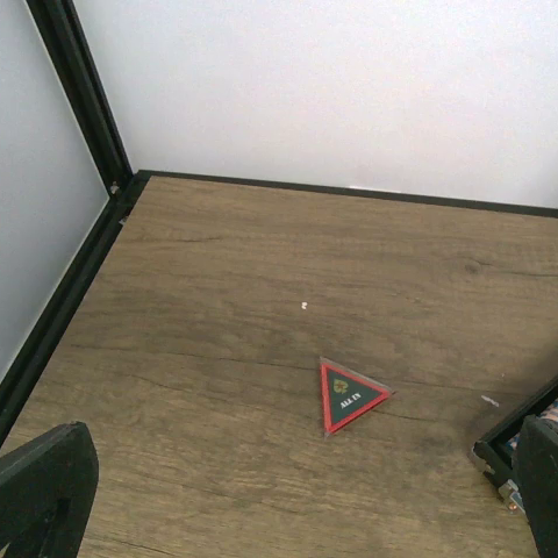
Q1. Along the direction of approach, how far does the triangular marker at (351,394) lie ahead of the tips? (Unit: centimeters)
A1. 23.0

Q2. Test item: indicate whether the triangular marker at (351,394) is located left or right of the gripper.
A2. right

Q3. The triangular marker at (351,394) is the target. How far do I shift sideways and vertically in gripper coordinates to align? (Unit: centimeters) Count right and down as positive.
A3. 3.9, 17.0

